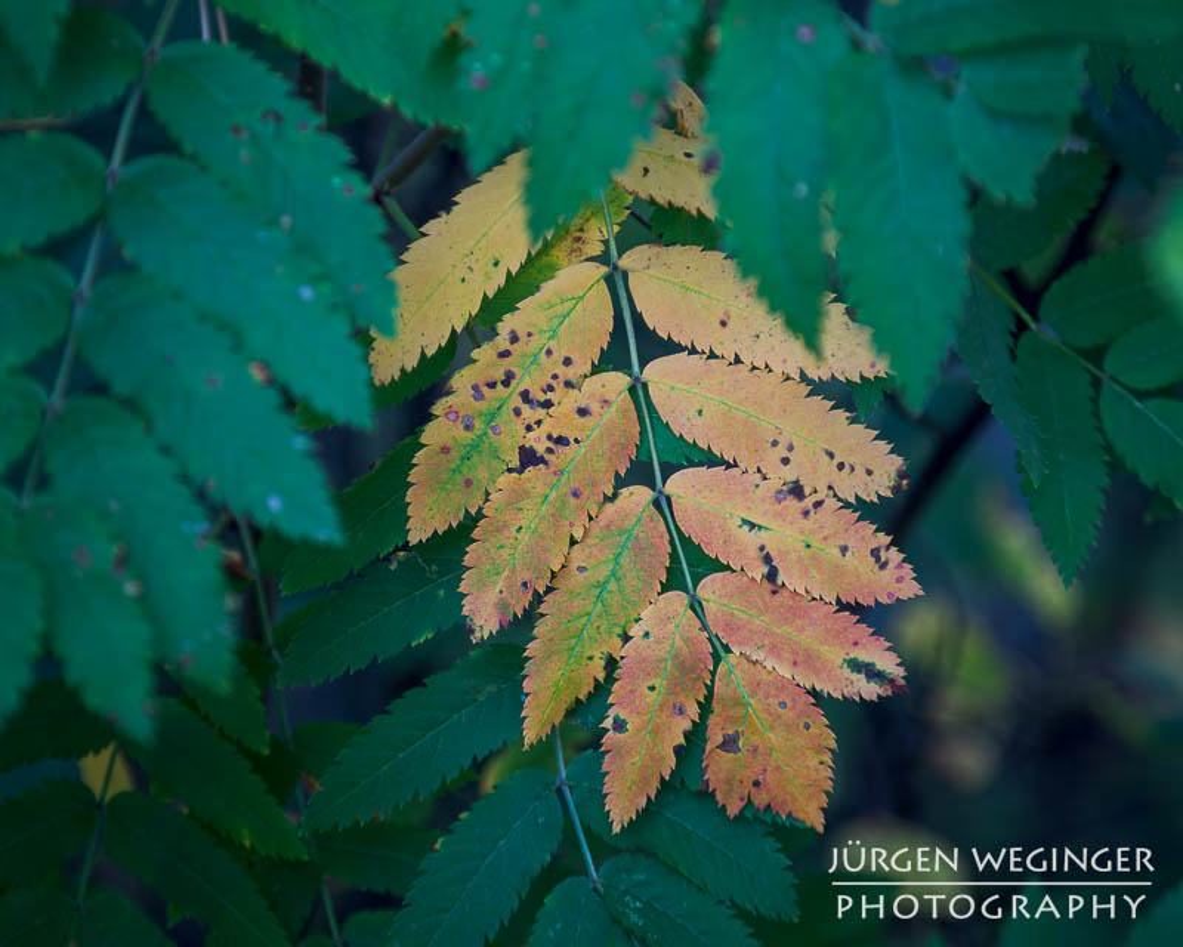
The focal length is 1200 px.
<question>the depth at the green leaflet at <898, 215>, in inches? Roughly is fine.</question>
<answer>6 in</answer>
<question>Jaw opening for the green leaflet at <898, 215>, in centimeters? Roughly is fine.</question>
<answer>2 cm</answer>
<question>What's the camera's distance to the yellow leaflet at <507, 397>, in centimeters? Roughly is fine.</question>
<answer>21 cm</answer>
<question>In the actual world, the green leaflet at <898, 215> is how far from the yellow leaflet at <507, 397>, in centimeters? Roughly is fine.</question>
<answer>7 cm</answer>
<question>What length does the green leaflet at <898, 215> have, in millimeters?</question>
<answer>47 mm</answer>
